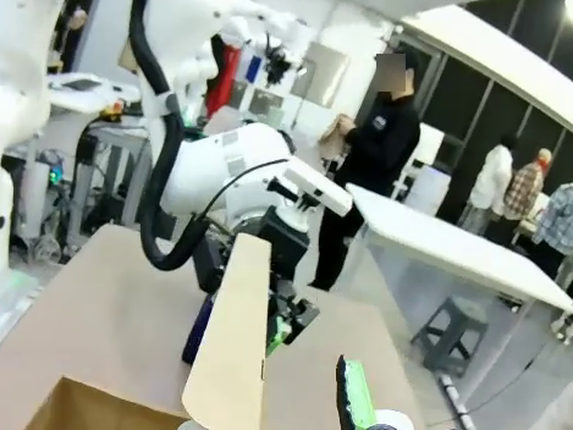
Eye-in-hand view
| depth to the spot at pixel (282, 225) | 43 centimetres |
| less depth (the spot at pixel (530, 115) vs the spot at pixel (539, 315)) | The spot at pixel (539, 315) |
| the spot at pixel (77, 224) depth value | 213 centimetres |
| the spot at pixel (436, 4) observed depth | 409 centimetres |
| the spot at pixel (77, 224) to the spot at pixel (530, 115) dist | 617 centimetres |
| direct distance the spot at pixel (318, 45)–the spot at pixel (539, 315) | 433 centimetres |
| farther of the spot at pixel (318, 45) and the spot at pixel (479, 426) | The spot at pixel (318, 45) |
